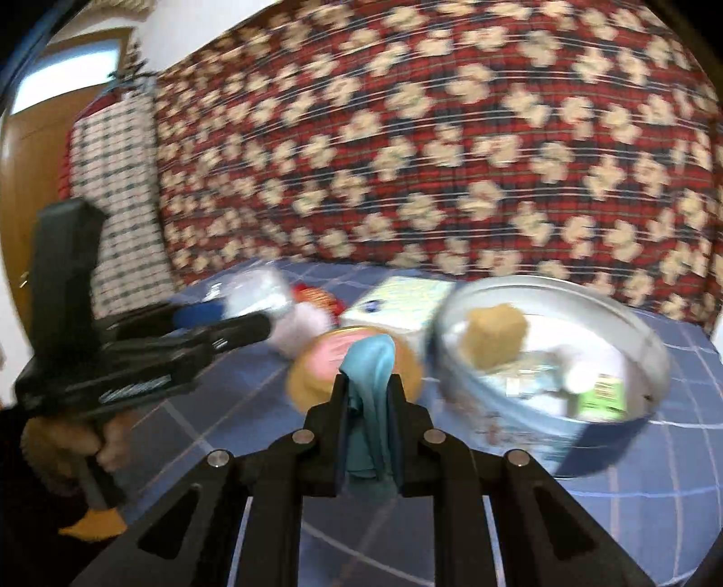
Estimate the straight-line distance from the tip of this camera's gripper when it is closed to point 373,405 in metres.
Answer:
0.02

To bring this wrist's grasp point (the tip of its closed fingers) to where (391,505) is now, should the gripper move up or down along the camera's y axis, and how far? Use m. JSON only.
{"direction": "down", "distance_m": 0.099}

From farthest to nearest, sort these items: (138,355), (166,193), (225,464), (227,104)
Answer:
(166,193)
(227,104)
(138,355)
(225,464)

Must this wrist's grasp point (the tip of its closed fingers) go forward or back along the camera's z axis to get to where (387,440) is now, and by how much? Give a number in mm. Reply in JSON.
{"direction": "back", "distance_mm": 25}

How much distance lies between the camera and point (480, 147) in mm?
366

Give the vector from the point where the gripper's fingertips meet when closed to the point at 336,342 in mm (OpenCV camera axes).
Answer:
(-27, -8, 126)

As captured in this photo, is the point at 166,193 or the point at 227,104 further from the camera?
the point at 166,193

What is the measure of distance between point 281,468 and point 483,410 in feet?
0.53

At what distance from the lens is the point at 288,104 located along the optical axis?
18.13 inches

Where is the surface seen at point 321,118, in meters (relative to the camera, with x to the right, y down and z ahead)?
(-0.084, -0.378, 0.444)

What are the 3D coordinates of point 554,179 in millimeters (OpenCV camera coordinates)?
(310, -216, 338)

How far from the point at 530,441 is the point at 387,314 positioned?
19.0 cm

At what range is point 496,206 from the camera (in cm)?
40.8

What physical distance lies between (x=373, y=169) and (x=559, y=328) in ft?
1.34

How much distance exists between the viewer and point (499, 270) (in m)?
0.47

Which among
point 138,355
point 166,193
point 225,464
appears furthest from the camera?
point 166,193

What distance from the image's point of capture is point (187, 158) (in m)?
0.71

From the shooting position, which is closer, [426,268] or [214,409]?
[214,409]

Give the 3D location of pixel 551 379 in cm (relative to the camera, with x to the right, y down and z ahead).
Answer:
(16.8, 6.1, 20.3)

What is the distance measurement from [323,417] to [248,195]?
0.69 m

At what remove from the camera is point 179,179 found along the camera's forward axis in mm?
754

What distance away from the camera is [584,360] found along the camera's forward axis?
184 millimetres

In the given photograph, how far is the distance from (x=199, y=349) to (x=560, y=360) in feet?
0.94

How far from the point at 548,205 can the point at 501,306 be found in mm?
269

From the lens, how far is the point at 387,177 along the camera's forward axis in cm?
45.8

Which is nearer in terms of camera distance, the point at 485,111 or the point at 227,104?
the point at 485,111

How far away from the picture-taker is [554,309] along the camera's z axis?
33.3 centimetres
